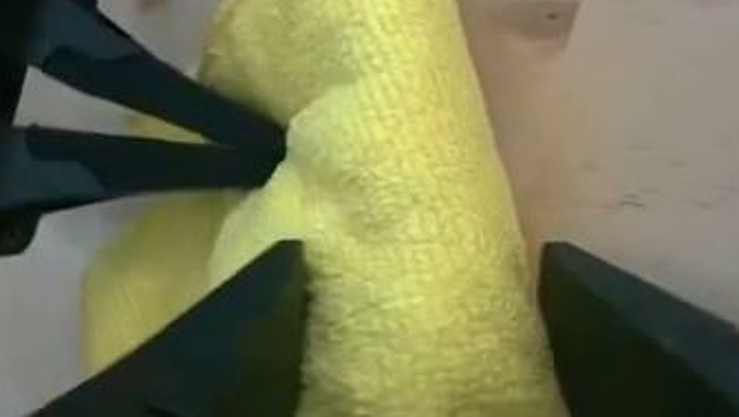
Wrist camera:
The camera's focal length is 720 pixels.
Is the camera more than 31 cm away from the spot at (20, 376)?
no
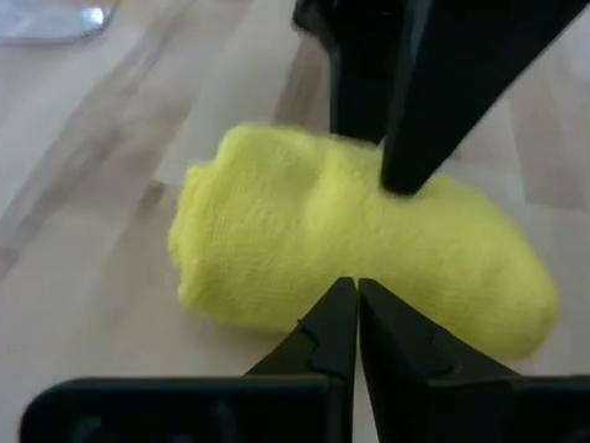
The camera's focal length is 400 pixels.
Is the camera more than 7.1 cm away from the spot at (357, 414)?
yes
